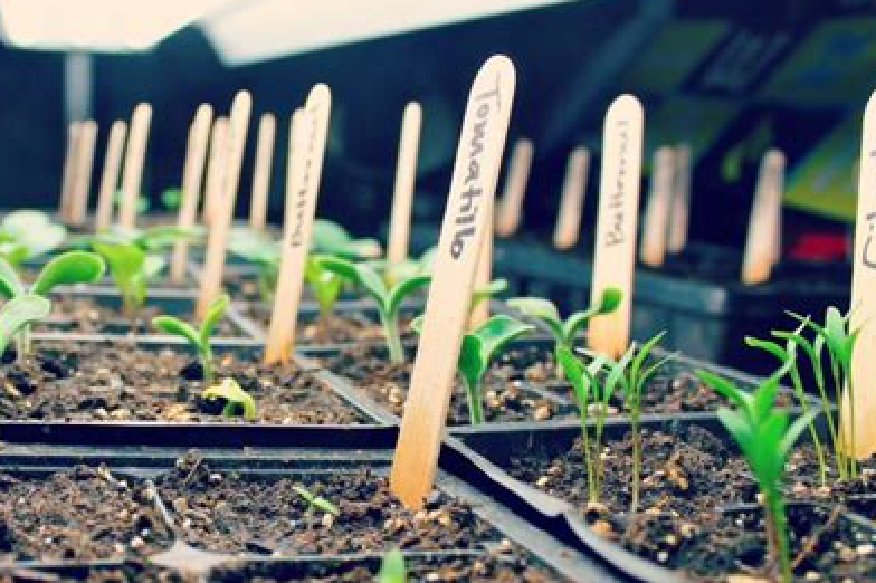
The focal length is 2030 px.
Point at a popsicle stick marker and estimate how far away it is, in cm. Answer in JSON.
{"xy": [452, 280], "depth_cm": 43.7}
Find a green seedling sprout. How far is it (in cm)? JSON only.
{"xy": [765, 456], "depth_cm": 37.8}
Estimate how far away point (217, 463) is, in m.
0.47
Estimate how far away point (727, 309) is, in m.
0.62
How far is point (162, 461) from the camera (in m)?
0.46
